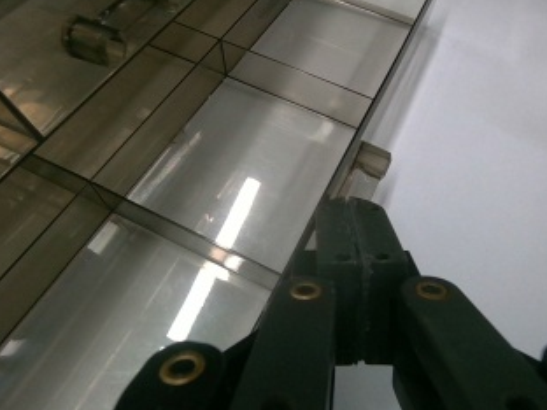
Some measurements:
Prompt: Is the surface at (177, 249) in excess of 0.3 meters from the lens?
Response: No.

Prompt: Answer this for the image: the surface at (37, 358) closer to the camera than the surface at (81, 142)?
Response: Yes.

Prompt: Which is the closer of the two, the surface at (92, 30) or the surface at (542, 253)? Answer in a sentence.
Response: The surface at (92, 30) is in front.

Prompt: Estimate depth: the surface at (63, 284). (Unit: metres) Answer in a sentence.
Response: I'd say 0.123 meters.

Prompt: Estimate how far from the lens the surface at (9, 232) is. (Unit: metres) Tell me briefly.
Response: 0.131 meters from the camera.

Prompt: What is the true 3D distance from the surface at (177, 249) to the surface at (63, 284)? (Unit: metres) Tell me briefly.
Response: roughly 0.035 meters

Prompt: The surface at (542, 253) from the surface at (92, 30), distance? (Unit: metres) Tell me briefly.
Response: Somewhere around 0.150 meters.

